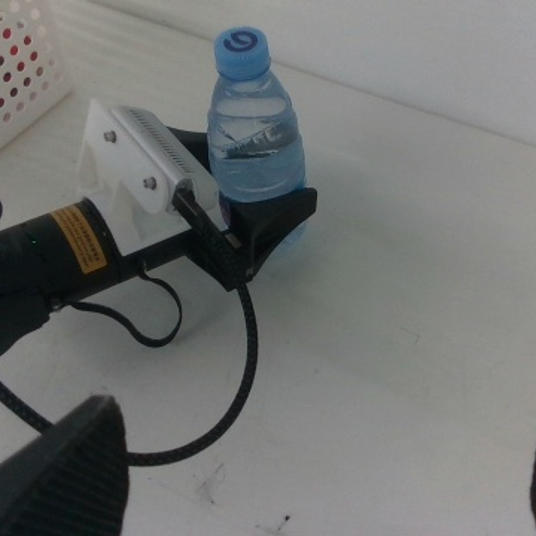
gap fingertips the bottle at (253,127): 0.31m
